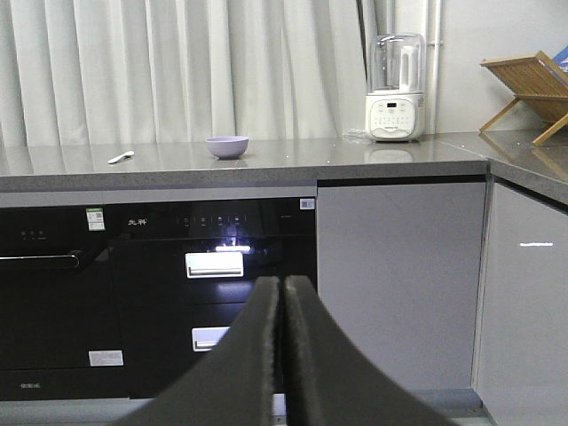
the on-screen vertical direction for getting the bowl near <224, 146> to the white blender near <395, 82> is up
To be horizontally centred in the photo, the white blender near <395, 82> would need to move left.
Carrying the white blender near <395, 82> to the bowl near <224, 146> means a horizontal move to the left in the frame.
